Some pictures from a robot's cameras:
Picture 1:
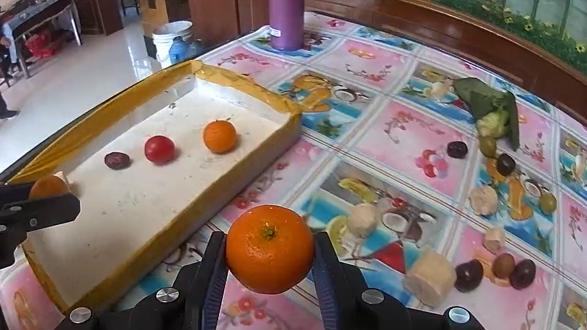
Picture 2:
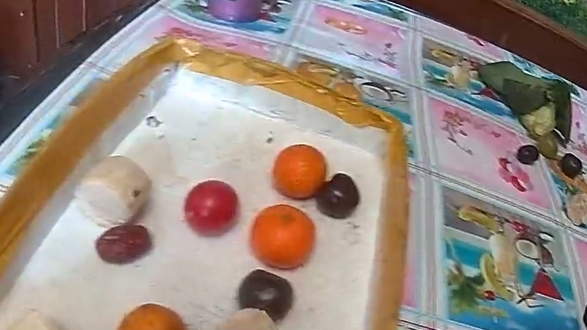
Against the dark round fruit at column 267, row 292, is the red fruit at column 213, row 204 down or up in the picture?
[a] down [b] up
b
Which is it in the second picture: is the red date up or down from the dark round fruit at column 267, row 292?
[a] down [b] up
b
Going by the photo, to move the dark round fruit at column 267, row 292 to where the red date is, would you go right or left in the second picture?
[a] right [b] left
b
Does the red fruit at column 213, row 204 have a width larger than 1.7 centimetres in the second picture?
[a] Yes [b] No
a
